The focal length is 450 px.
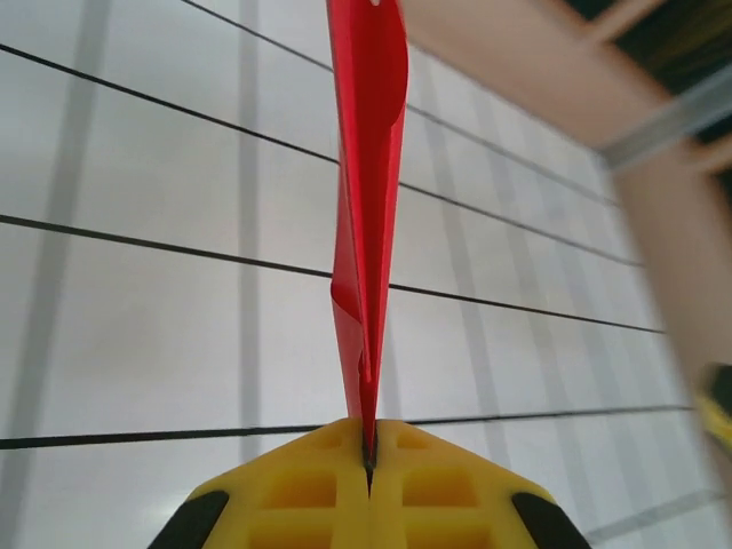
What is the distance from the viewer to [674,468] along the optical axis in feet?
1.64

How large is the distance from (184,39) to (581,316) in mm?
463

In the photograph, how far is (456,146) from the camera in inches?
18.76

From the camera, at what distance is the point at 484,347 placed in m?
0.38

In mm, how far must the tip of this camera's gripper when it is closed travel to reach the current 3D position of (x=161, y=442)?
161

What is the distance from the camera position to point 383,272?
7.7 cm

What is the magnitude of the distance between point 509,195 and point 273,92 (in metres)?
0.29

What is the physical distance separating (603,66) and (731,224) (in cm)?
29.2

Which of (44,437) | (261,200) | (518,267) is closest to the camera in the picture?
(44,437)

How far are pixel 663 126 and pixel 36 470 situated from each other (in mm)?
867

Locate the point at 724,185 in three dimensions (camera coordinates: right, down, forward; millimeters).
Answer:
(529, -134, 657)

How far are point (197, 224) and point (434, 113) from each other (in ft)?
1.00

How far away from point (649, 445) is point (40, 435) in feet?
1.80

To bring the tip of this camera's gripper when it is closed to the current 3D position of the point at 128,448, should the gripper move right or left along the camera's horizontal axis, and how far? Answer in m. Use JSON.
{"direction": "left", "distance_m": 0.109}

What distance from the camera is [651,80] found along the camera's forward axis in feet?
2.11

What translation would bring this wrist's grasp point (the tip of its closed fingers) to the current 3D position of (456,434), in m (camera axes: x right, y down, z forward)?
(0.066, 0.080, 0.234)

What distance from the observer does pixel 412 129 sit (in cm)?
43.7

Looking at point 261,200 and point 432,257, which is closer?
point 261,200

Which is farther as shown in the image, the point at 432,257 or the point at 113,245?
the point at 432,257

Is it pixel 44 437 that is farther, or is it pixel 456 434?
pixel 456 434

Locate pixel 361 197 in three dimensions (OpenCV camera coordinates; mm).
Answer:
(0, -13, 76)

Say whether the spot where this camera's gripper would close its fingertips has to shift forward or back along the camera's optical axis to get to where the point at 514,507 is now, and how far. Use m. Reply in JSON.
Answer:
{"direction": "back", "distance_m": 0.034}

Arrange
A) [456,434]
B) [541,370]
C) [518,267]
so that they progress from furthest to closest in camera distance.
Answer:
[518,267]
[541,370]
[456,434]

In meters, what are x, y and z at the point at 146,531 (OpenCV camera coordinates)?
(-0.096, 0.112, 0.198)

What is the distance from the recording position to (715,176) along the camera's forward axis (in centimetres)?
66.9

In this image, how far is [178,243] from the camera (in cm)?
25.6

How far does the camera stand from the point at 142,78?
0.28 meters
